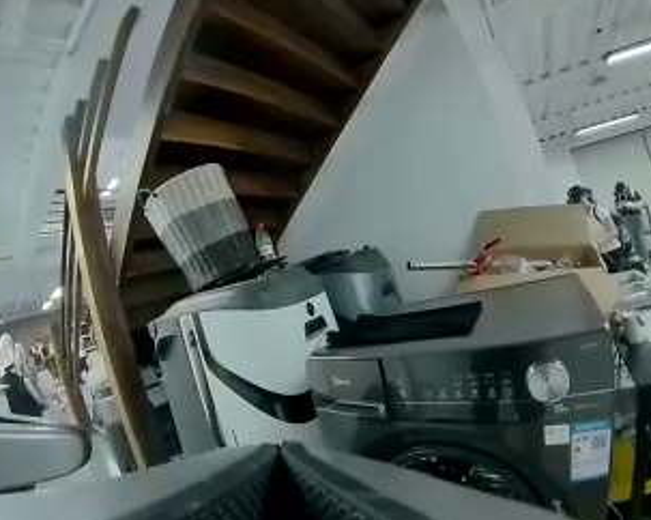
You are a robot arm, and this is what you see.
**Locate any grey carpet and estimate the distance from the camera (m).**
I can't see the grey carpet here.

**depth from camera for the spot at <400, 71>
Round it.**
1.9 m

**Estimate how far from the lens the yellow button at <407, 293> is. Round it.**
This image doesn't seem to have a yellow button in it.

